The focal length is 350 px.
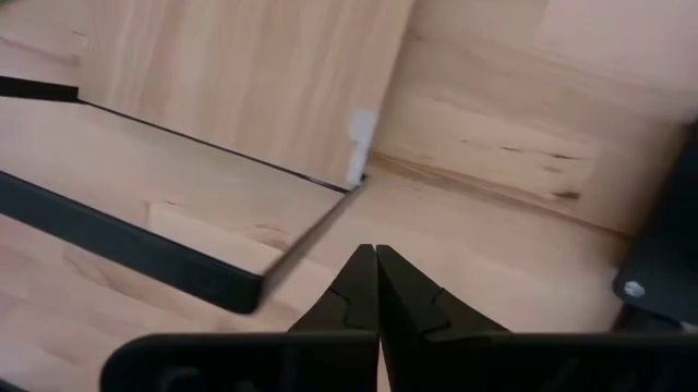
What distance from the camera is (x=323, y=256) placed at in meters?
0.265

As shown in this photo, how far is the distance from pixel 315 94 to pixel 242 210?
0.117 meters

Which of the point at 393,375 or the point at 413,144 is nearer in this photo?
the point at 393,375

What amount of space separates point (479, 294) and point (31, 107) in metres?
0.386

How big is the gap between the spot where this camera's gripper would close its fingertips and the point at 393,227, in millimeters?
145

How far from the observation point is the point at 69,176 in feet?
0.966

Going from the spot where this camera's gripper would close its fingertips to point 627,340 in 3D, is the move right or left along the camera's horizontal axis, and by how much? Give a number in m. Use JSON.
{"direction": "right", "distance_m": 0.018}

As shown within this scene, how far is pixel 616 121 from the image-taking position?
8.50 inches

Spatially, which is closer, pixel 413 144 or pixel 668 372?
pixel 668 372

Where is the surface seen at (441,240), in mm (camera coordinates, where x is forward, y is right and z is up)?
(248, 66, -28)

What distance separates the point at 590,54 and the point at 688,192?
95 mm

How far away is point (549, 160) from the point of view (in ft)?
0.743

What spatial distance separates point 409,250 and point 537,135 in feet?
0.372

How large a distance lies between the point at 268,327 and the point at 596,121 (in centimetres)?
27.3

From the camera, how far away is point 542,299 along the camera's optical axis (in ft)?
0.797

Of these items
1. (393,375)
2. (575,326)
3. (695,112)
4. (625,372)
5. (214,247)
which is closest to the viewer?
(625,372)

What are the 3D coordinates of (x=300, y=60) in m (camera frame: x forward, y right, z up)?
(0.198, -0.026, 0.079)

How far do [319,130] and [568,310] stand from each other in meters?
0.209

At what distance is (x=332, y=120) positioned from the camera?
20.1 centimetres

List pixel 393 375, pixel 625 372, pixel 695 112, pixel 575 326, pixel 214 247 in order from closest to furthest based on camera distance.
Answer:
pixel 625 372 < pixel 393 375 < pixel 695 112 < pixel 575 326 < pixel 214 247

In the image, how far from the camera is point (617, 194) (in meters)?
0.223

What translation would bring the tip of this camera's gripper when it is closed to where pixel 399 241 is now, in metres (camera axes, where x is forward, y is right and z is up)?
(0.144, 0.027, -0.011)

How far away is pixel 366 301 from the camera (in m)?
0.069

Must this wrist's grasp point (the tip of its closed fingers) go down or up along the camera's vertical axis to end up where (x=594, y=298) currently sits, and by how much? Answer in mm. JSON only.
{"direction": "down", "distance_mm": 49}

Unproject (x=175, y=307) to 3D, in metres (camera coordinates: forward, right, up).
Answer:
(0.296, -0.145, -0.091)

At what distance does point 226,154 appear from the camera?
0.872ft

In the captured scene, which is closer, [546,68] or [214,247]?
[546,68]
